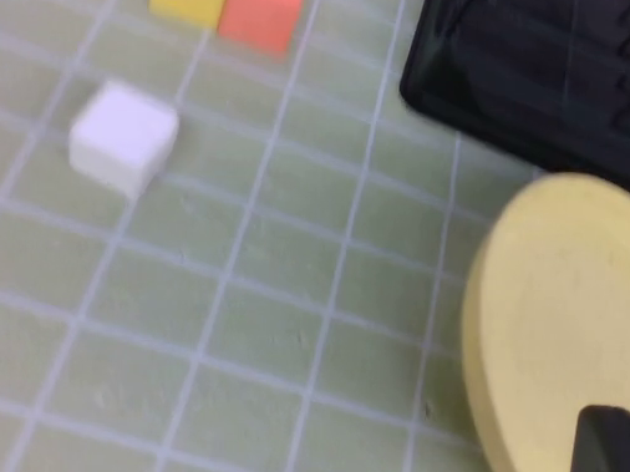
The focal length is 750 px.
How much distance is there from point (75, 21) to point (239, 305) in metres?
0.171

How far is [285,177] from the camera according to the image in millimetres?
372

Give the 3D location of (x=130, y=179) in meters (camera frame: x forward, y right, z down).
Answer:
(0.331, -0.080, -0.024)

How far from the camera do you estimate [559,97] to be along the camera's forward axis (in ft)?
1.391

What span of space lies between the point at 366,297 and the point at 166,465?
0.118 metres

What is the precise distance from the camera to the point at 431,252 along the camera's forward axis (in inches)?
14.72

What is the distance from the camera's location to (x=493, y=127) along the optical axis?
415mm

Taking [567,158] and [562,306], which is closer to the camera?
[562,306]

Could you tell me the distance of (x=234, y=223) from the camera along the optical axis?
0.350m

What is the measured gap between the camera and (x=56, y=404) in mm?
286

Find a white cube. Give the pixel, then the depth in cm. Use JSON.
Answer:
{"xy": [123, 136], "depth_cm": 32.7}

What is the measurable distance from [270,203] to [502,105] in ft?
0.465

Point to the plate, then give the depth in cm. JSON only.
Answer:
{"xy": [595, 336], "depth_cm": 34.2}

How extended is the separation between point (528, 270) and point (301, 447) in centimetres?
12.6

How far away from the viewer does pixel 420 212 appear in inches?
15.17

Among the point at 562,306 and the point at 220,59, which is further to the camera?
the point at 220,59

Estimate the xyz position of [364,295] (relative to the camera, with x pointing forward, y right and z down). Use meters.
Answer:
(0.349, 0.023, 0.028)

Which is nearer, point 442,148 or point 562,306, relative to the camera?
point 562,306

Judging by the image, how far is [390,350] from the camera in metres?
0.337
